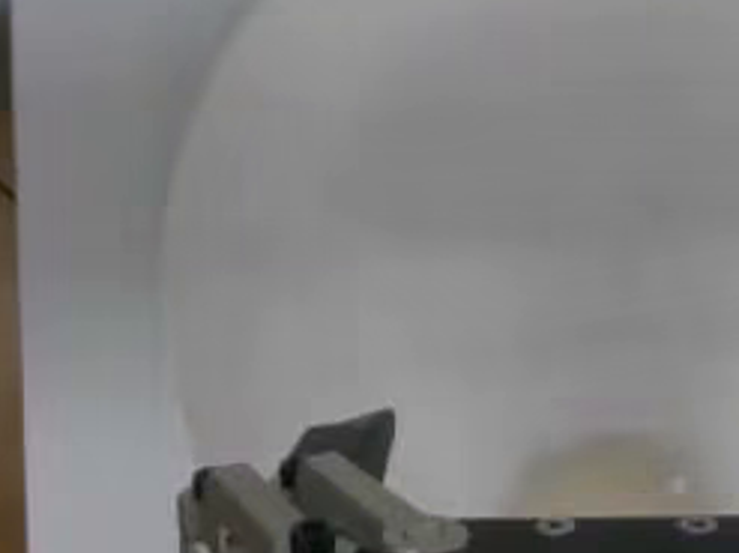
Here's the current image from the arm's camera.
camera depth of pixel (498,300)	35 centimeters
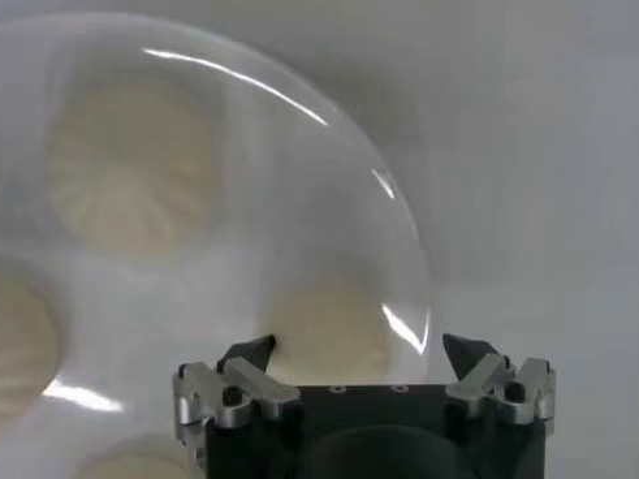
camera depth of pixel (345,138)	24 centimeters
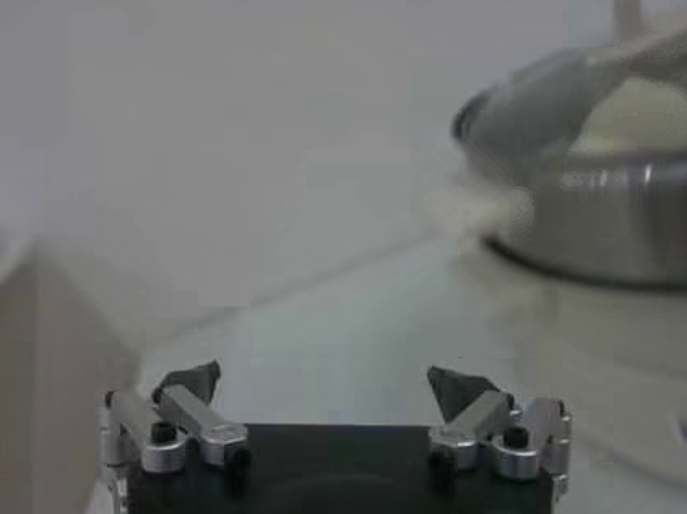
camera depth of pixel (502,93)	41 centimeters
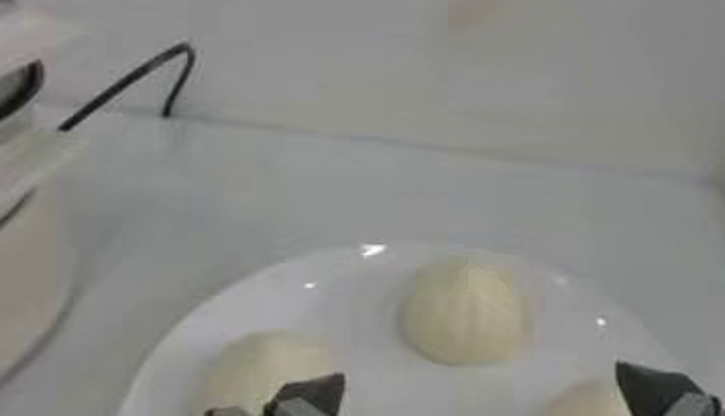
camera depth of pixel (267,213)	58 centimeters
